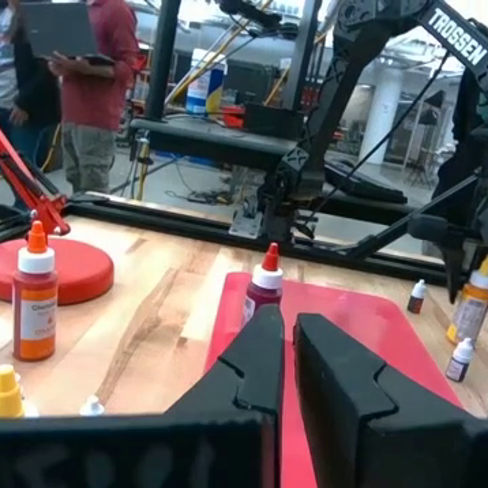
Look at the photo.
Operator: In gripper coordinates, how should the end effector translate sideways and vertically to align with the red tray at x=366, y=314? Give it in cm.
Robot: Right 12 centimetres and down 20 centimetres.
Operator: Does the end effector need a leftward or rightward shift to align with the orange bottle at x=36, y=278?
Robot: Left.
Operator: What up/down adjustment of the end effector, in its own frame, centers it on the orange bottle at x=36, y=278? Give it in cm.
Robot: Down 9 centimetres.
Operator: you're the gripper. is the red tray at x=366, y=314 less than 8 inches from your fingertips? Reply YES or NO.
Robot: NO.
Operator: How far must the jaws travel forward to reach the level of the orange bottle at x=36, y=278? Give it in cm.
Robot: Roughly 23 centimetres.
